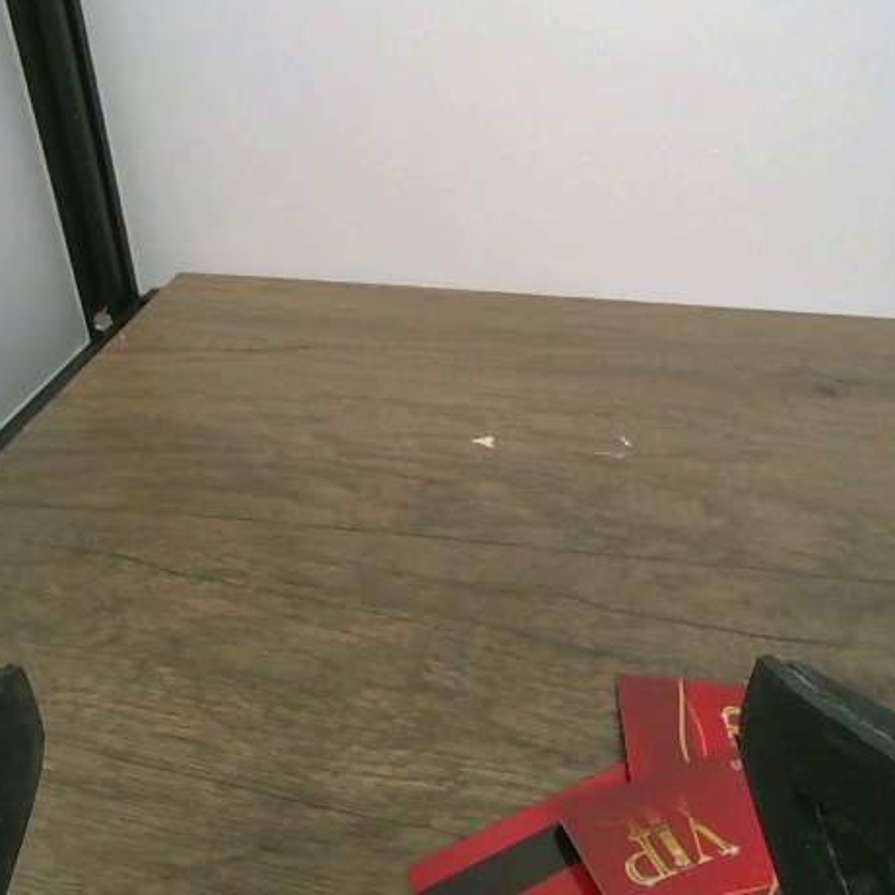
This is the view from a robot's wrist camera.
[request] How should I move, left or right, to get my gripper in line with the red VIP card at pixel column 525, row 855?
[reply] Horizontally, the red VIP card at pixel column 525, row 855 is offset from the gripper to the right.
[request] Is the gripper going to be short of the red VIP card at pixel column 525, row 855 even after moving 1 inch in the direction it points?
[reply] yep
